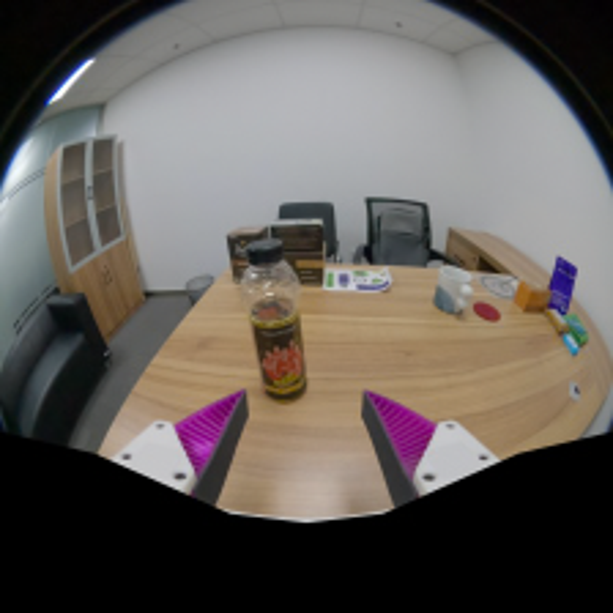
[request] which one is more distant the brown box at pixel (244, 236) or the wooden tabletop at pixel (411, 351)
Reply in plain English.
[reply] For the brown box at pixel (244, 236) versus the wooden tabletop at pixel (411, 351), the deeper object is the brown box.
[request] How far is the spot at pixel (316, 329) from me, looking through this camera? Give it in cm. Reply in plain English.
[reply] Along the camera's viewing axis, the spot at pixel (316, 329) is 48.5 cm out.
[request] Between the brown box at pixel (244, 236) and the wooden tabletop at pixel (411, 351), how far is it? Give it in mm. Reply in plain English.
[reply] Measured point to point, the wooden tabletop at pixel (411, 351) and the brown box at pixel (244, 236) are 490 mm apart.
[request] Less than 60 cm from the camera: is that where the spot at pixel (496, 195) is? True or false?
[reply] False
